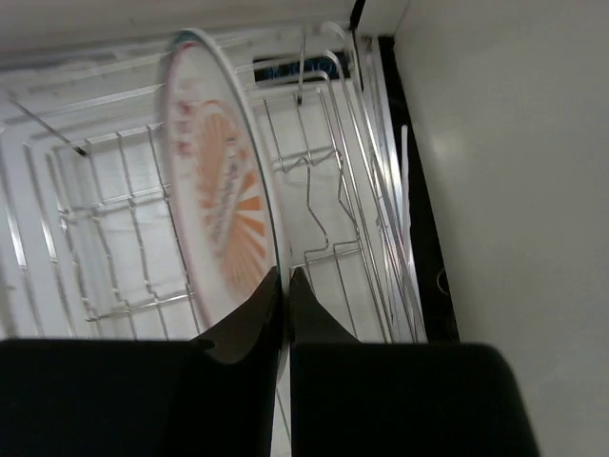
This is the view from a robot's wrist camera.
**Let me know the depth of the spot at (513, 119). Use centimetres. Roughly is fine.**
28

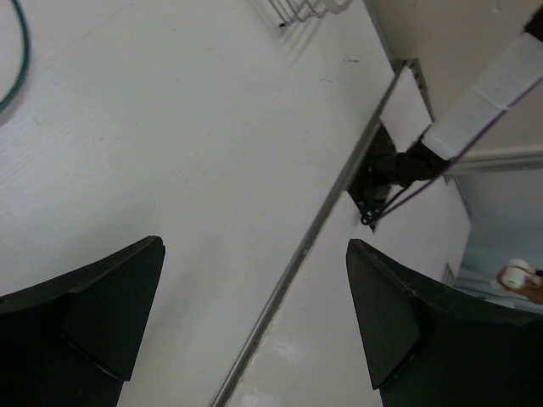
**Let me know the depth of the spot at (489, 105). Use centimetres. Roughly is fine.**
45

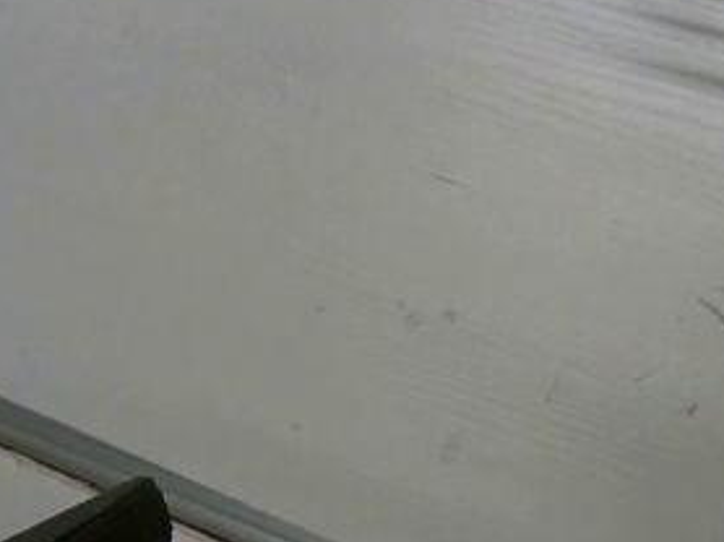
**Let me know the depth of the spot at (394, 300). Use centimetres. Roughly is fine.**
41

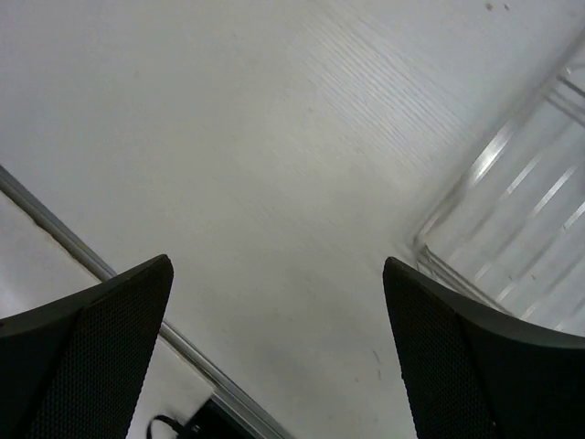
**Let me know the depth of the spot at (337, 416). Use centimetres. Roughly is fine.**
41

